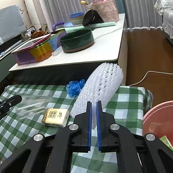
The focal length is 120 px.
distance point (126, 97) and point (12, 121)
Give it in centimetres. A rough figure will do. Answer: It comes to 42 centimetres.
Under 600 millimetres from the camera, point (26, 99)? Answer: Yes
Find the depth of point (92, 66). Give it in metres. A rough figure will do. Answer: Depth: 0.35 metres.
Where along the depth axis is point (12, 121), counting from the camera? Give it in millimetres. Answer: That's 368 millimetres.
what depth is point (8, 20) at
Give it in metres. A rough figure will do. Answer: 1.22 metres.
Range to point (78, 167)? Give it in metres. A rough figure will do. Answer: About 0.21 metres from the camera.
